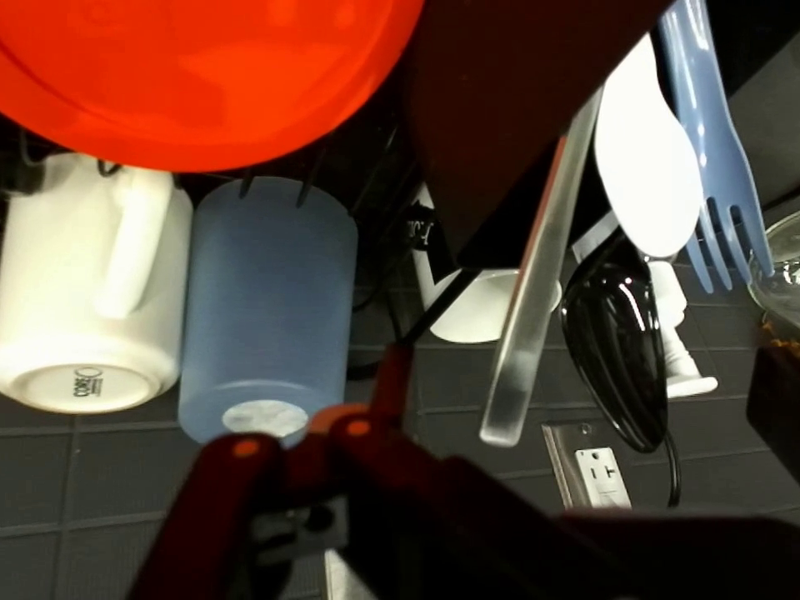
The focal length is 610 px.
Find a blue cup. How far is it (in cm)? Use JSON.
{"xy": [267, 301], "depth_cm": 27.4}
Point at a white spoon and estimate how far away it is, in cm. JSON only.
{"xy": [647, 167], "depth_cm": 18.3}
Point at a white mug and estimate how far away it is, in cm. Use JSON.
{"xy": [87, 291], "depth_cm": 24.2}
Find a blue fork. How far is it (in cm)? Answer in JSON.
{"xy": [717, 150], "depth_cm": 19.3}
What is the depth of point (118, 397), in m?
0.269
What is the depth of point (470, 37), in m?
0.209
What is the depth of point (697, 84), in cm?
18.6
